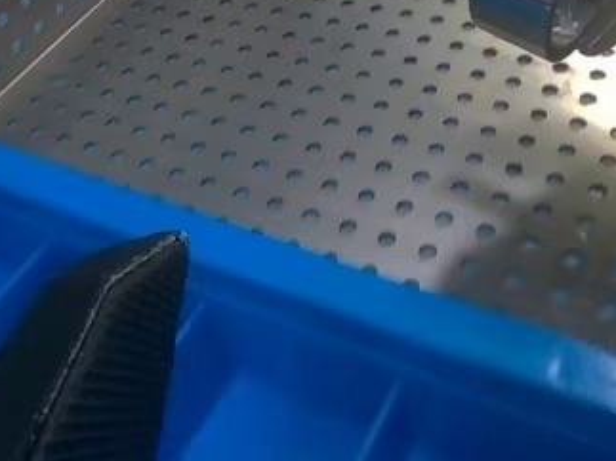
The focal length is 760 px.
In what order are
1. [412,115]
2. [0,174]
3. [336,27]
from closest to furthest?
1. [0,174]
2. [412,115]
3. [336,27]

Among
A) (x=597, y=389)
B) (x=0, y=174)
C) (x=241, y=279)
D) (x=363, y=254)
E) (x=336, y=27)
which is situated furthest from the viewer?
(x=336, y=27)

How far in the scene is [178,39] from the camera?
0.34m

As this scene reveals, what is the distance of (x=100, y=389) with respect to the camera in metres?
0.07

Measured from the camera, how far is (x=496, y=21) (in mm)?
194

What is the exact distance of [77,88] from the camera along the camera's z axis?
33.6 centimetres

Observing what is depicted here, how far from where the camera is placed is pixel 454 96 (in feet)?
0.95

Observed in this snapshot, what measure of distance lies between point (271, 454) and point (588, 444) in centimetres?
8.2

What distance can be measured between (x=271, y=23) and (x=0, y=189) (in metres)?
0.17

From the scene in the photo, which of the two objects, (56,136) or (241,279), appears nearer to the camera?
(241,279)

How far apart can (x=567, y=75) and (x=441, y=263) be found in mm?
106

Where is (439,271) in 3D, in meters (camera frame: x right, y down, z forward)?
(0.043, 0.013, 0.240)

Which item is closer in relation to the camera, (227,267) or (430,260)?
(227,267)

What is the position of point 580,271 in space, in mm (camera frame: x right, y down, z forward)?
(86, 13, 230)

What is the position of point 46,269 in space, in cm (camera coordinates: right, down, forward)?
(-7.5, 1.1, 22.0)

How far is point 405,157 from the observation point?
0.27 metres

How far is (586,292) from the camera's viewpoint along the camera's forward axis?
22.5 cm

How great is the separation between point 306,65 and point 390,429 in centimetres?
19.0

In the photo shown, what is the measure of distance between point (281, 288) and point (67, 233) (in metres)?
0.07

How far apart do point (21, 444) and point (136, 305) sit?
0.03 m

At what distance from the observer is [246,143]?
29.2 centimetres

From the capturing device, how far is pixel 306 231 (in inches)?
10.23

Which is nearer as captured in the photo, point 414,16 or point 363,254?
point 363,254
